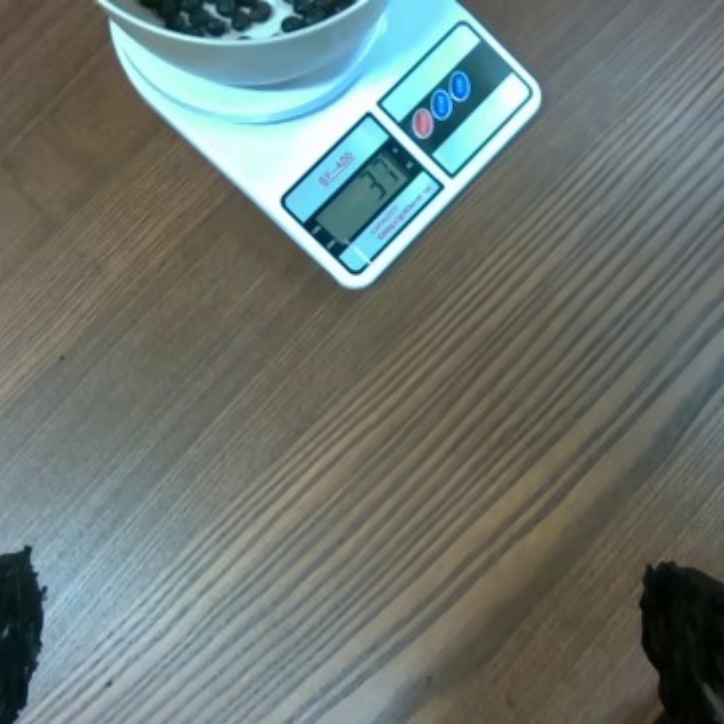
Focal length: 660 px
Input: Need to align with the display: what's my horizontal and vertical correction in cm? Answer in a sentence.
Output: Shift it 1.1 centimeters to the right and 1.1 centimeters up.
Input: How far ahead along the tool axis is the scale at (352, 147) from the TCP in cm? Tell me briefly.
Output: The scale: 27.1 centimeters.
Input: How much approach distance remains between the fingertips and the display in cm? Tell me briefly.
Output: About 26.5 centimeters.
